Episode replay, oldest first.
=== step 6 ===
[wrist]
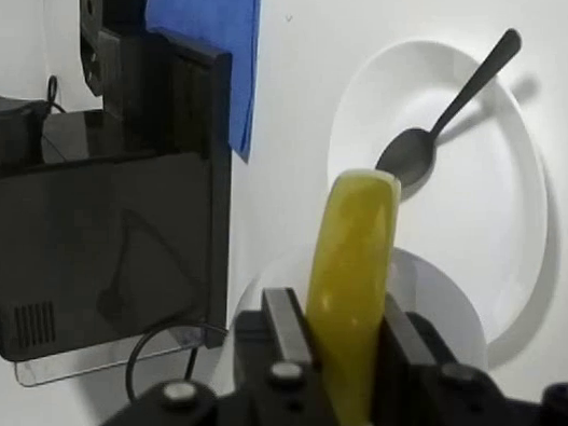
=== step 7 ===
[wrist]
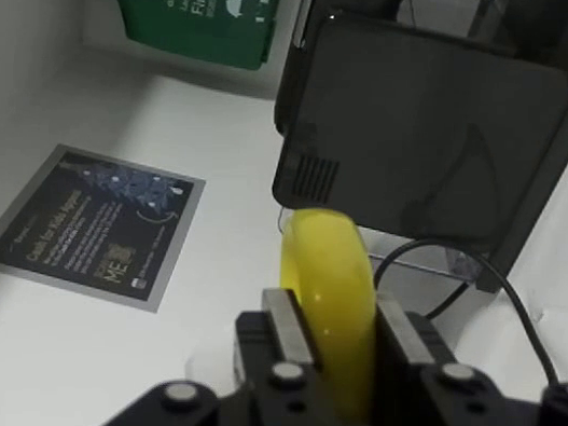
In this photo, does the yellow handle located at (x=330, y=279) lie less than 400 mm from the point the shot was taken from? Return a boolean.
true
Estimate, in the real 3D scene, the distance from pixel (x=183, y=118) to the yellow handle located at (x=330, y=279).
approximately 1105 mm
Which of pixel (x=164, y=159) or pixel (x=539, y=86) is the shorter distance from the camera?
pixel (x=539, y=86)
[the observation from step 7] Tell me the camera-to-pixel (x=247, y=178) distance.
approximately 1122 mm
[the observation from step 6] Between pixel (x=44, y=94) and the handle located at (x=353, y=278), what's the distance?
approximately 1253 mm
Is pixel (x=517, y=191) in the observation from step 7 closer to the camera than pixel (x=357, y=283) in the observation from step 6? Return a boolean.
false
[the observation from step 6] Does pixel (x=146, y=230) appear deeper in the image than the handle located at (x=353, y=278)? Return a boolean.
true
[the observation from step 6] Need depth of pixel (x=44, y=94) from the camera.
approximately 1303 mm
